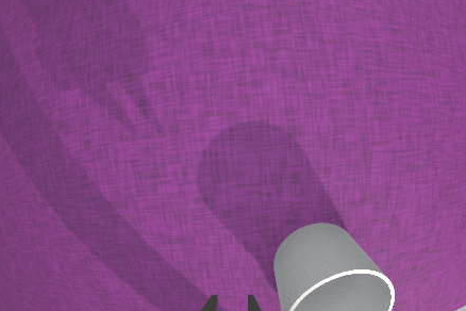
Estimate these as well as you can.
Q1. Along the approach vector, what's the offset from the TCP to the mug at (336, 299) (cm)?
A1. 7.1 cm

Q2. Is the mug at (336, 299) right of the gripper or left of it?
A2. right

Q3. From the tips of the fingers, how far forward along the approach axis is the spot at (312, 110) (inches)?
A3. 3.7 in

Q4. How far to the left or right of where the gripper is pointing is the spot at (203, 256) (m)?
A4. left by 0.035 m

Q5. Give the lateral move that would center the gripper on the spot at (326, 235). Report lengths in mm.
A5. right by 80 mm

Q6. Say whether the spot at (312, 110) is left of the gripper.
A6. no

